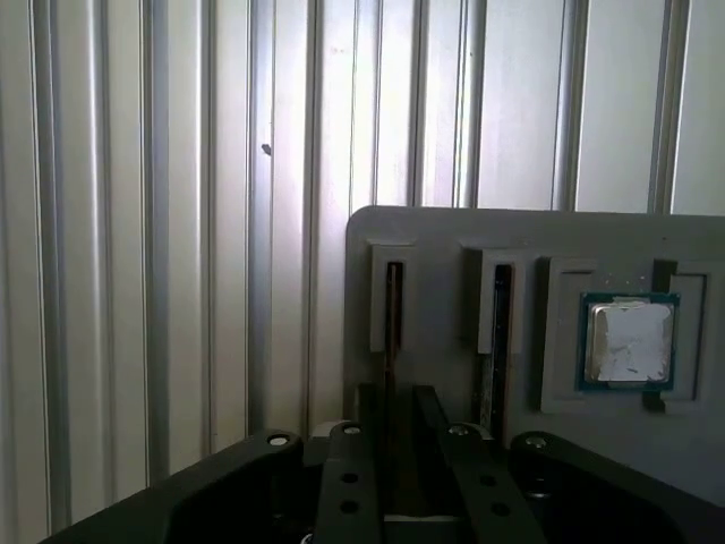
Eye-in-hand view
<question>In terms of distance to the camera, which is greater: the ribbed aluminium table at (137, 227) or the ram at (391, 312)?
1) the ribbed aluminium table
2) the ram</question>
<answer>1)</answer>
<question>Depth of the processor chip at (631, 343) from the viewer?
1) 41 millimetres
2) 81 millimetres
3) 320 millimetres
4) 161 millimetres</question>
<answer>4)</answer>
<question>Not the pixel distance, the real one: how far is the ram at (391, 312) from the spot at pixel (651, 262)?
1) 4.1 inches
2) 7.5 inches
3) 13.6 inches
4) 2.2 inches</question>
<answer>1)</answer>
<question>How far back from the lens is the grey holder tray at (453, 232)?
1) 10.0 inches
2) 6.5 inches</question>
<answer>2)</answer>
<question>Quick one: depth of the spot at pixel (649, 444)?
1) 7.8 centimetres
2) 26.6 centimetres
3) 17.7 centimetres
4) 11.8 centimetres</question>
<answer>3)</answer>
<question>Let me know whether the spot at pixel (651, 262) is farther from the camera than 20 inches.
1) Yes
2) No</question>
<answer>2)</answer>
